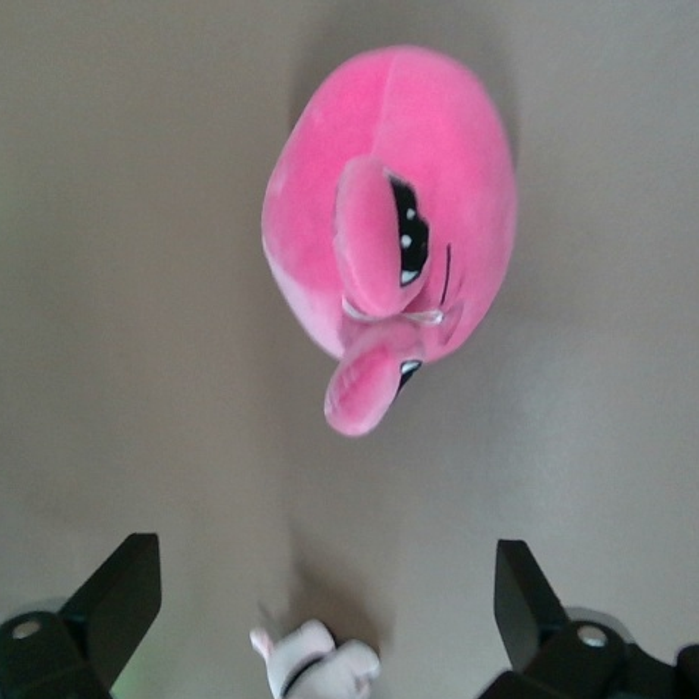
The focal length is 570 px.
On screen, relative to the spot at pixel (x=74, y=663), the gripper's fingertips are higher.
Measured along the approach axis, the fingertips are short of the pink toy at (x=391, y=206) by 81 mm.
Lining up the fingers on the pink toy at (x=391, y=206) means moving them 21 mm right and 118 mm up.
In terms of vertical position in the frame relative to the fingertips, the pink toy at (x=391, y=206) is further up.
